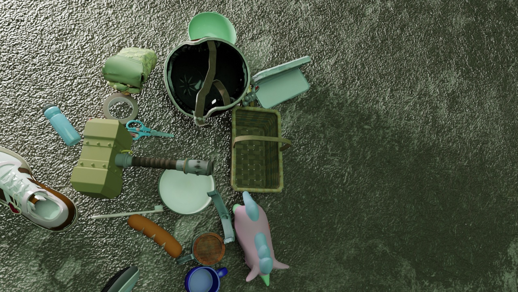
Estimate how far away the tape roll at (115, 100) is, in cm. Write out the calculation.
Opposite edges: (102, 109), (138, 109)
True span parallel to the image plane ≈ 10.1 cm
Span in the image = 138 - 102 = 36 px
Focal length ≈ 370 px
Distance from the camera = focal length × true span / span in the image = 370 × 10.1 / 36 = 103.8 cm
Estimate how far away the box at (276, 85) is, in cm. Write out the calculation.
Opposite edges: (243, 101), (306, 79)
True span parallel to the image plane ≈ 21.6 cm
Span in the image = √((306 - 243)² + (101 - 79)²) = 67 px
Distance from the camera = focal length × true span / span in the image = 370 × 21.6 / 67 = 119.3 cm
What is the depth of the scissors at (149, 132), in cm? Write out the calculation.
Opposite edges: (132, 138), (173, 135)
True span parallel to the image plane ≈ 11.8 cm
Span in the image = √((173 - 132)² + (138 - 135)²) = 41 px
Distance from the camera = focal length × true span / span in the image = 370 × 11.8 / 41 = 106.5 cm
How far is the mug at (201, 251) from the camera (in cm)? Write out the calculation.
Opposite edges: (177, 258), (221, 258)
True span parallel to the image plane ≈ 11.5 cm
Span in the image = 221 - 177 = 44 px
Distance from the camera = focal length × true span / span in the image = 370 × 11.5 / 44 = 96.7 cm
